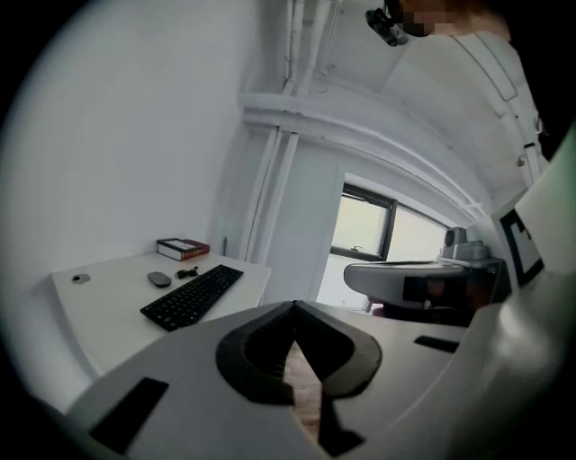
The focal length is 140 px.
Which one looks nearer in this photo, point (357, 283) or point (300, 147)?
point (357, 283)

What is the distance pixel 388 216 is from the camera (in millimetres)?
1669

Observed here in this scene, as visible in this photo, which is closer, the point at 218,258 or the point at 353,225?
the point at 218,258

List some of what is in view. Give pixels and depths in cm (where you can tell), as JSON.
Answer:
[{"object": "mouse", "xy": [159, 278]}, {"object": "keyboard", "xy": [191, 296], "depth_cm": 31.4}]

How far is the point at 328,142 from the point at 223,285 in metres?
1.55

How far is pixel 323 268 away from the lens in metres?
1.40

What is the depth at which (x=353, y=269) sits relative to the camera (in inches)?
4.95

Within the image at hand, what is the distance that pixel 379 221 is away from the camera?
170.4 centimetres

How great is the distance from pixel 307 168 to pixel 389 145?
88.6 cm

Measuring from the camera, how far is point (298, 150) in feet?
4.40

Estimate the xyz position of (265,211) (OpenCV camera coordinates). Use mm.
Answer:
(-203, -175, 1205)

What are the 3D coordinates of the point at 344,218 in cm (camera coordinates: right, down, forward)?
(72.5, -15.9, 169.0)

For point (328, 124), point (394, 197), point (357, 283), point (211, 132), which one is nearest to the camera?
point (357, 283)

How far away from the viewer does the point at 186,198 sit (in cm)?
71.0

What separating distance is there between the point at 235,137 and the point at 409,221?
2.54 metres

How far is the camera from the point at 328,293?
170.5cm

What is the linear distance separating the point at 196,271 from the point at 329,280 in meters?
1.59

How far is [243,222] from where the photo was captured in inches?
53.81
